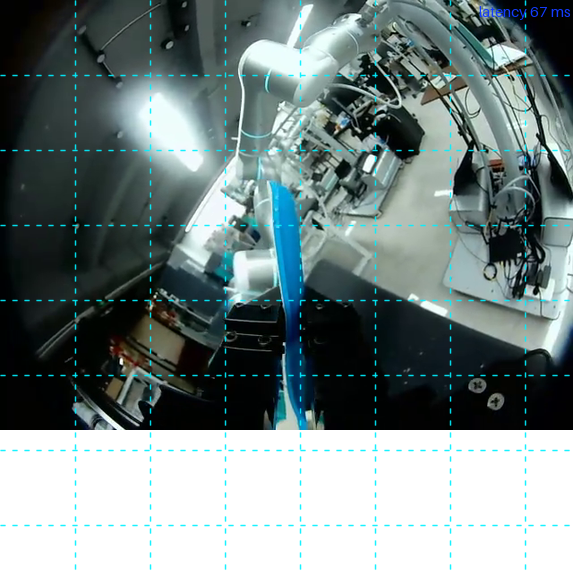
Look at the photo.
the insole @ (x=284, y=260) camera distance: 0.1 meters
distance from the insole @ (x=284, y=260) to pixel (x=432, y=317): 0.3 meters
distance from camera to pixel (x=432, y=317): 0.2 meters
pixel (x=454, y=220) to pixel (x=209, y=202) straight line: 5.1 meters
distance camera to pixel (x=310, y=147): 3.7 meters
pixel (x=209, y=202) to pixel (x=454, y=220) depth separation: 4.0 meters
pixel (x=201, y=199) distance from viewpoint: 4.9 meters
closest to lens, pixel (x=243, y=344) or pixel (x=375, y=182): Pixel (x=243, y=344)
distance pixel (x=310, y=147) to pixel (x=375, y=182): 2.2 meters
